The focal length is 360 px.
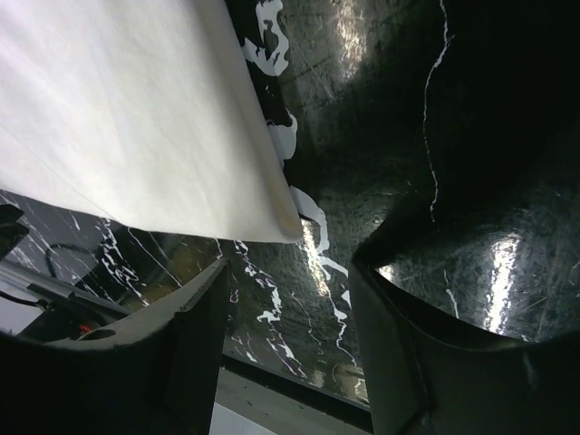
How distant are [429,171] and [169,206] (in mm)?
103

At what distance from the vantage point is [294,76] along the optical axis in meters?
0.107

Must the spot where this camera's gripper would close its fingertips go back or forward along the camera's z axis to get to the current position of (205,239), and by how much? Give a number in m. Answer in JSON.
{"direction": "forward", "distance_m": 0.049}

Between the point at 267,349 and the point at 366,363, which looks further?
the point at 267,349

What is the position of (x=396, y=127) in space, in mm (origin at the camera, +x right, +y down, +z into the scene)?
(30, -27, 102)

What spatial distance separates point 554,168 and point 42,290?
2.083 feet

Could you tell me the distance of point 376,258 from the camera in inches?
5.55

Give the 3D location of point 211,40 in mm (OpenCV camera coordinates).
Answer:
(-23, -51, 98)

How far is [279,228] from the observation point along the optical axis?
13.4 centimetres

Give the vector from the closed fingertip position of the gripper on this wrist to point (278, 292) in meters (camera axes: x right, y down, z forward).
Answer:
(-0.007, 0.020, 0.046)

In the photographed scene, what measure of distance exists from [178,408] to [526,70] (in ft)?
0.362

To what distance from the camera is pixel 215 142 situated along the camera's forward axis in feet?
0.385

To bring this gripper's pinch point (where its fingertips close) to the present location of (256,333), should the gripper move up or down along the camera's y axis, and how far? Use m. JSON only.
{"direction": "down", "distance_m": 0.060}

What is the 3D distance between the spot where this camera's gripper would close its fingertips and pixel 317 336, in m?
0.077

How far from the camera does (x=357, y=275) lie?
0.132m

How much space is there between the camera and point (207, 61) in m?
0.101

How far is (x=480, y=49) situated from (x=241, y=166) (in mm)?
75

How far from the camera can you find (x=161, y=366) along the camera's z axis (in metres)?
0.072

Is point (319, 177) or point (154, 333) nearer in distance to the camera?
point (154, 333)

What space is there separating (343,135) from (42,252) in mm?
421

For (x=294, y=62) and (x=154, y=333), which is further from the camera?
(x=294, y=62)

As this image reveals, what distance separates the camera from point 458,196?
106 mm

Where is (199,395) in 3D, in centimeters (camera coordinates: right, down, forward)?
(-2.7, 4.9, 10.0)

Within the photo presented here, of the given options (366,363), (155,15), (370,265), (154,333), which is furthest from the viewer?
(370,265)

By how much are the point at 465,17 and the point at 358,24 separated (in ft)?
0.082

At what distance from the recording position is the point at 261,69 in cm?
11.1

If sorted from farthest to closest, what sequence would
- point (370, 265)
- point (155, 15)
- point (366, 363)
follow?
point (370, 265)
point (366, 363)
point (155, 15)
